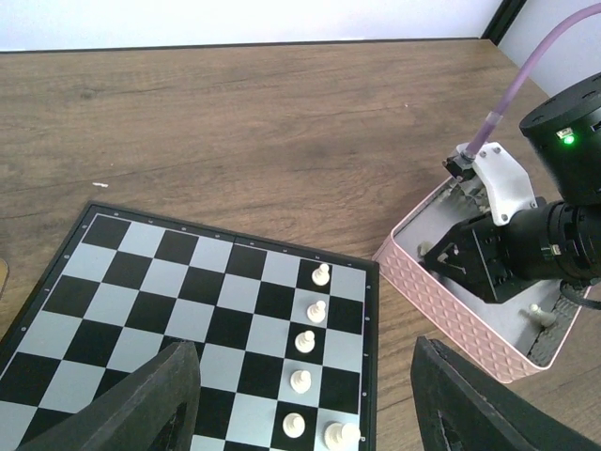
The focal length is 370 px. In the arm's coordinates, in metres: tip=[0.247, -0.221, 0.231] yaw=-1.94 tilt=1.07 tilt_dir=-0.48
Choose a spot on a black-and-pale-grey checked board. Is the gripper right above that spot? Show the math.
Black-and-pale-grey checked board: pixel (136, 282)
Going straight down, the gripper lands at: (252, 445)
Gap right in the picture ≈ -0.104 m
Gap up in the picture ≈ 0.117 m
Picture right, in the arm's axes = (cos(yaw), sin(yaw)) = (cos(-1.94), sin(-1.94)) = (-0.361, -0.933)
Picture up, in the arm's axes = (-sin(yaw), cos(yaw)) = (0.933, -0.361)
Move = gap right × picture right + gap up × picture up = -0.104 × (-0.361, -0.933) + 0.117 × (0.933, -0.361) = (0.147, 0.055) m
Goal = tip + move = (0.247, -0.221) + (0.147, 0.055) = (0.394, -0.166) m
Length of the move = √(0.147² + 0.055²) = 0.157 m
Lined up (within 0.02 m)? 0.157 ≥ 0.02, so no
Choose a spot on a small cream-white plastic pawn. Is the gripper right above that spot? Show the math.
Small cream-white plastic pawn: pixel (305, 338)
Going straight down, the gripper lands at: (252, 445)
Gap right in the picture ≈ 0.038 m
Gap up in the picture ≈ 0.075 m
Picture right, in the arm's axes = (cos(yaw), sin(yaw)) = (cos(-1.94), sin(-1.94)) = (-0.361, -0.933)
Picture up, in the arm's axes = (-sin(yaw), cos(yaw)) = (0.933, -0.361)
Move = gap right × picture right + gap up × picture up = 0.038 × (-0.361, -0.933) + 0.075 × (0.933, -0.361) = (0.056, -0.063) m
Goal = tip + move = (0.247, -0.221) + (0.056, -0.063) = (0.303, -0.284) m
Length of the move = √(0.056² + (-0.063)²) = 0.084 m
Lined up (within 0.02 m)? 0.084 ≥ 0.02, so no
